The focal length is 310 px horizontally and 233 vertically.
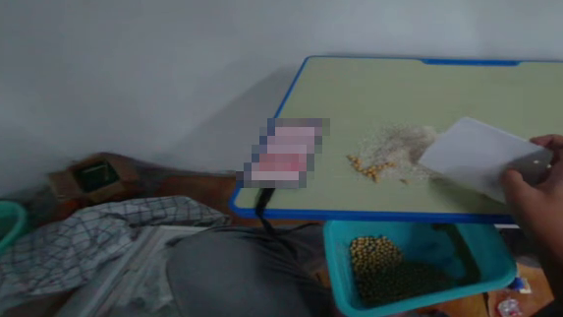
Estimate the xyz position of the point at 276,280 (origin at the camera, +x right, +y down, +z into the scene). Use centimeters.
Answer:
(-0.3, 22.4, 45.4)

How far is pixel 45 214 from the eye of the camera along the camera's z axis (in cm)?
127.4

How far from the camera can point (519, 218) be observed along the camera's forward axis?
0.752 feet

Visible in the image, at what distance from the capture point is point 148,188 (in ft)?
4.464

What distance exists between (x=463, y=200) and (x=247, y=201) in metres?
0.241

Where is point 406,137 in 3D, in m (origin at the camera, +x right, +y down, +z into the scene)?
(0.160, -0.037, 0.383)

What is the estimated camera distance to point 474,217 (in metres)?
0.296

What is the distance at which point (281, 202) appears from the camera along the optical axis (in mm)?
365

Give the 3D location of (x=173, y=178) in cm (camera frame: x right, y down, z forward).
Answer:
(-39.6, 11.0, 147.2)

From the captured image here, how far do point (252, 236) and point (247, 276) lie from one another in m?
0.089

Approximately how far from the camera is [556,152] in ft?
0.761

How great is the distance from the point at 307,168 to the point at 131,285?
826mm

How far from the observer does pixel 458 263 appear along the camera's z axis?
34.7 centimetres

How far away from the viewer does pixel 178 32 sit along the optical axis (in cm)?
85.5

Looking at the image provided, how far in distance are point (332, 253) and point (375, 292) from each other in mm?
102

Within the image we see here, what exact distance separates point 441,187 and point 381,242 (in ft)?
0.472

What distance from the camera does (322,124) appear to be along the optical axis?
1.455 ft

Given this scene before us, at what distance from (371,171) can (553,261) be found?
220 millimetres
